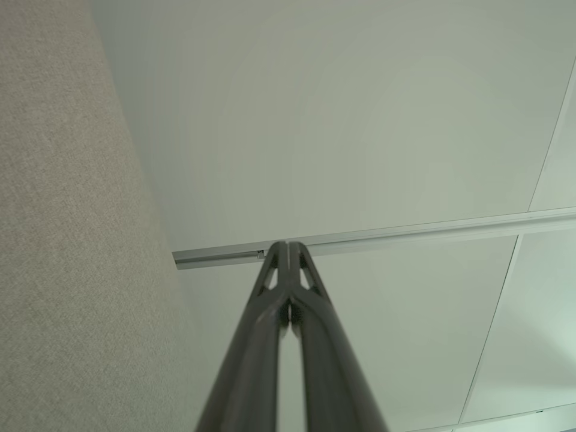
Which one's further back, the point at x=109, y=23 or the point at x=466, y=276?
Answer: The point at x=466, y=276 sits farther back.
Give the depth of the point at x=559, y=140 relative to the camera.
Answer: The depth is 0.637m.
Not the pixel distance, the real one: how far is the point at x=559, y=140 from the point at x=400, y=405?
Answer: It's about 1.116m.
From the camera's point of view, which is nearer: the point at x=132, y=62 or the point at x=400, y=405?
Answer: I'd say the point at x=132, y=62.
please estimate depth for the point at x=122, y=38
Answer: About 0.570m.
How far away does the point at x=413, y=69 sit from the point where this was shot?
Answer: Depth: 0.585m.
